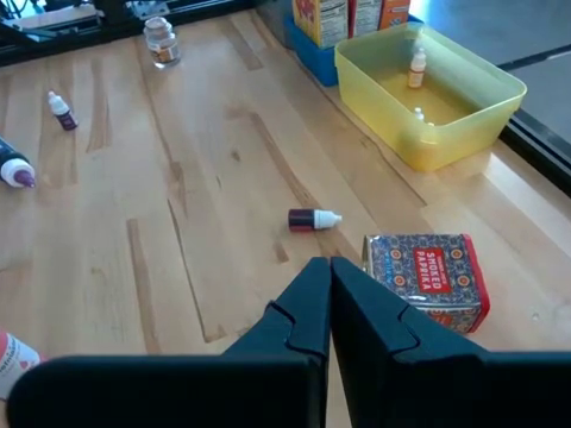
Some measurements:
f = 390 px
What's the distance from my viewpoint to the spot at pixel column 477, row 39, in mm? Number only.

2145

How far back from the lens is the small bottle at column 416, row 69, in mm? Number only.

469

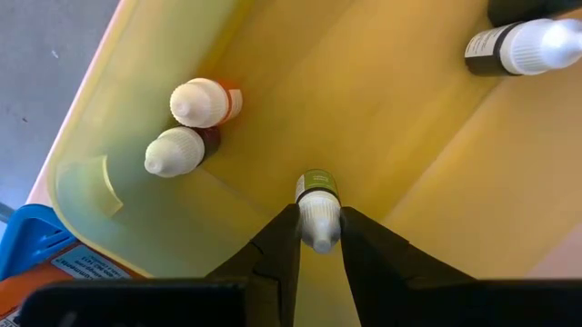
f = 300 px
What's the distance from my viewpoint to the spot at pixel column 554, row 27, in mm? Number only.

89

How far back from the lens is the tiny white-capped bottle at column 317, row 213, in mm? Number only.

106

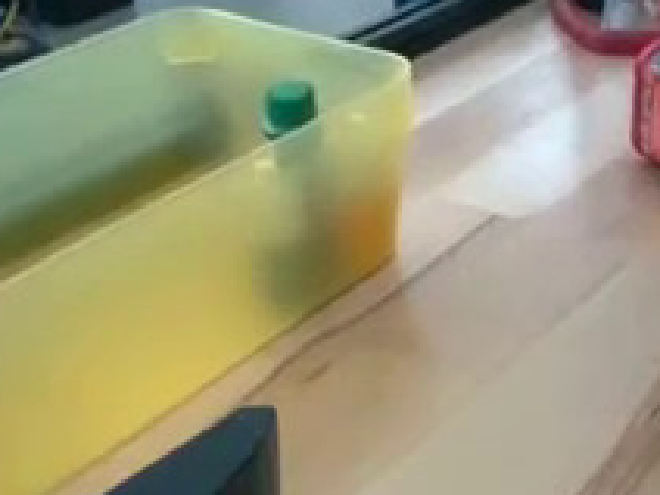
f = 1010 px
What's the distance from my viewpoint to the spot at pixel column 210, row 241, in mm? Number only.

282

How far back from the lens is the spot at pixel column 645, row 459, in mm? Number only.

256

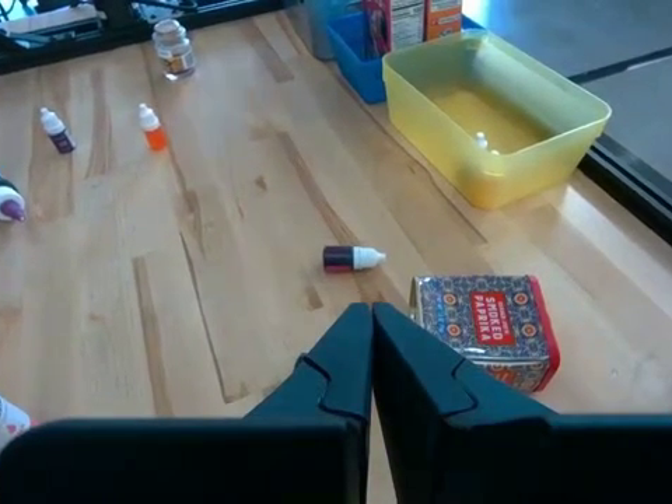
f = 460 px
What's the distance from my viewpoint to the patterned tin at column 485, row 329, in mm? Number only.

274

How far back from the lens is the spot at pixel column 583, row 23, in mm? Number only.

2195

